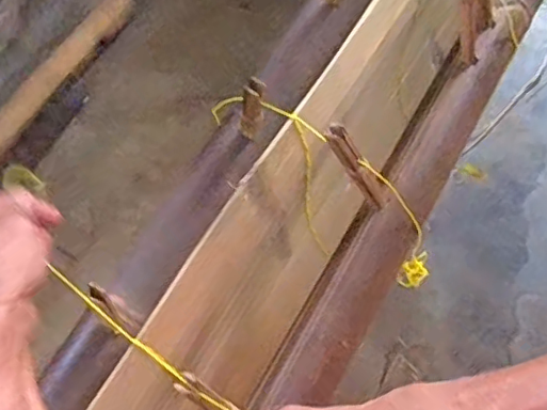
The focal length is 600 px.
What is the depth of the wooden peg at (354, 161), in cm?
41.9
